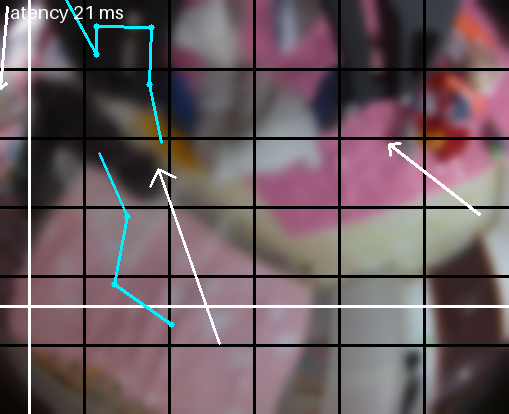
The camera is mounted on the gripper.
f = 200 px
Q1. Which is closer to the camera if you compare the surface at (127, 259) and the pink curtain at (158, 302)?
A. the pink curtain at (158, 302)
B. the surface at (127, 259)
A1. B

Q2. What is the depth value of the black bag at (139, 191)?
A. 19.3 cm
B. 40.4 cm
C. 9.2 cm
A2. A

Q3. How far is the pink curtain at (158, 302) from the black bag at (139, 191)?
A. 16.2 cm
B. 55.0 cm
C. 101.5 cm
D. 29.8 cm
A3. C

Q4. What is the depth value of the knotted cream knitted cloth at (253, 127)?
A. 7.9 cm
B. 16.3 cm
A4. A

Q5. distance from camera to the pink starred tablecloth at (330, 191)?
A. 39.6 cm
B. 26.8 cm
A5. B

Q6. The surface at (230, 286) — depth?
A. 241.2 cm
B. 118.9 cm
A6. B

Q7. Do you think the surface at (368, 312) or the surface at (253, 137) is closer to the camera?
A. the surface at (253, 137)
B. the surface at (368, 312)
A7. A

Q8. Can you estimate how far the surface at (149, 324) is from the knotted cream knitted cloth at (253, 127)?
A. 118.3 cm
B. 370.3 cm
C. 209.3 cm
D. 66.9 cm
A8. A

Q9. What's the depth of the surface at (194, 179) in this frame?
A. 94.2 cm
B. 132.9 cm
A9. B

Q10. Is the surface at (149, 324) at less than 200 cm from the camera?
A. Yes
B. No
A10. A

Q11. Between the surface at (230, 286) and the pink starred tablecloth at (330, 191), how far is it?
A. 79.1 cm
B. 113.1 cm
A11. B

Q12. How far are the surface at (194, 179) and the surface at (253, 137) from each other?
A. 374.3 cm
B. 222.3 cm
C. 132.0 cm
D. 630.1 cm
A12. C

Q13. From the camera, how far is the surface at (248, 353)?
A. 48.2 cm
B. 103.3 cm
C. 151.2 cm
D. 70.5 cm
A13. B

